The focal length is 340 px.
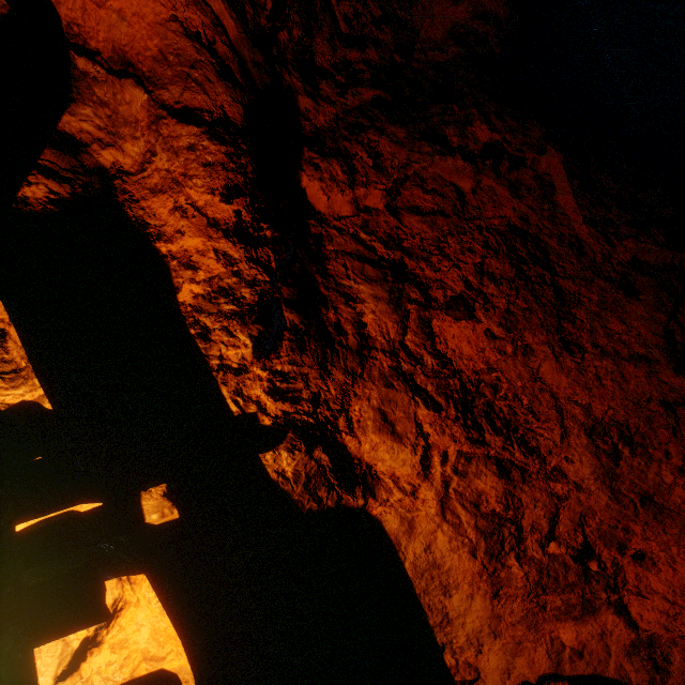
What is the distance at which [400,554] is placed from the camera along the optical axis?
2.15 m

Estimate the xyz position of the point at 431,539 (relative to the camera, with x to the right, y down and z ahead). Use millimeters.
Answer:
(550, 1216, 2109)

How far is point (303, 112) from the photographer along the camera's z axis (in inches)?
88.1

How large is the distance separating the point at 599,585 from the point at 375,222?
2.52m

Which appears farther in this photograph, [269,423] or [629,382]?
[629,382]

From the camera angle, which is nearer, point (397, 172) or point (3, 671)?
point (3, 671)

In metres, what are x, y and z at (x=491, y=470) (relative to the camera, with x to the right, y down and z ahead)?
(0.92, 0.79, 2.11)

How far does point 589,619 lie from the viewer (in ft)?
6.26

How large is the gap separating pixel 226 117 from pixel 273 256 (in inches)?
31.3

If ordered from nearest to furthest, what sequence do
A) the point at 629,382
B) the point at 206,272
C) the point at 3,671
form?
the point at 3,671
the point at 206,272
the point at 629,382

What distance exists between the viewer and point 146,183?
200cm

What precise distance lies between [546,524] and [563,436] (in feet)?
1.75

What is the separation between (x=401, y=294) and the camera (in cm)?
223

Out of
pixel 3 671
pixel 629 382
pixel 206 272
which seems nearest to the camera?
pixel 3 671

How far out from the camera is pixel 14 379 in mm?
1826

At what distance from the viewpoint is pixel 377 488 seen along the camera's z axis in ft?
7.06

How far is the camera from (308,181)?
2225 mm

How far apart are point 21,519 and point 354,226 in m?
2.27

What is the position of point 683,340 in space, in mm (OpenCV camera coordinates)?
(2072, -10, 2082)

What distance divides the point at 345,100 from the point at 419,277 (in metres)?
1.32

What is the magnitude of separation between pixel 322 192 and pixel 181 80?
926 mm

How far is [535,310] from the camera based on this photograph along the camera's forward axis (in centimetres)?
220

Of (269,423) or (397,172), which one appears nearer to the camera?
(269,423)
